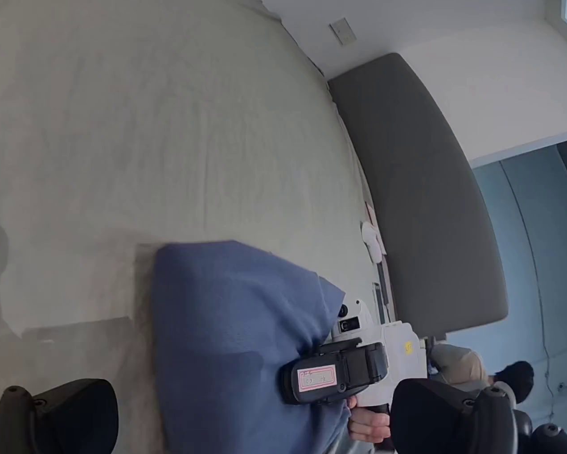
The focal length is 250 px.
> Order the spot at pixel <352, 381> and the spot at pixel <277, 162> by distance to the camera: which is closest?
the spot at pixel <352, 381>
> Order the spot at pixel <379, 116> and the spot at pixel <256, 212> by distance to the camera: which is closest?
the spot at pixel <256, 212>
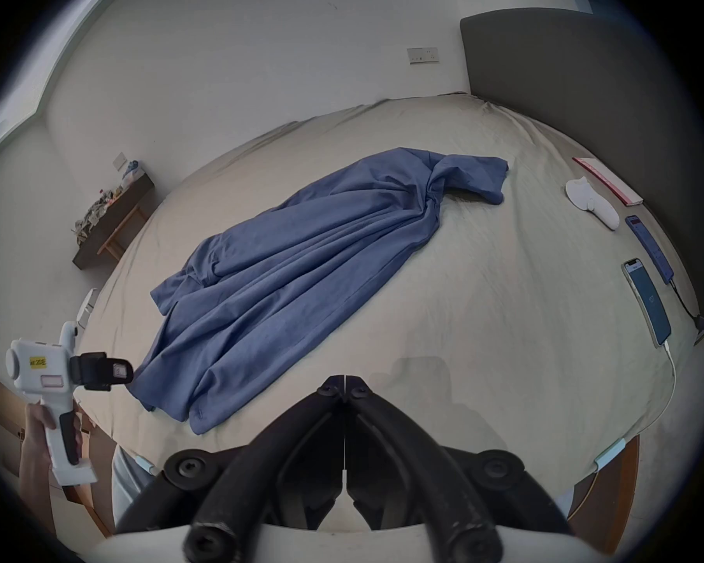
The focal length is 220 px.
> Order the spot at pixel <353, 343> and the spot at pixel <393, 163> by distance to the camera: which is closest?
the spot at pixel <353, 343>
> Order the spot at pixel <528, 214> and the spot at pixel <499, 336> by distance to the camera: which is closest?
the spot at pixel <499, 336>
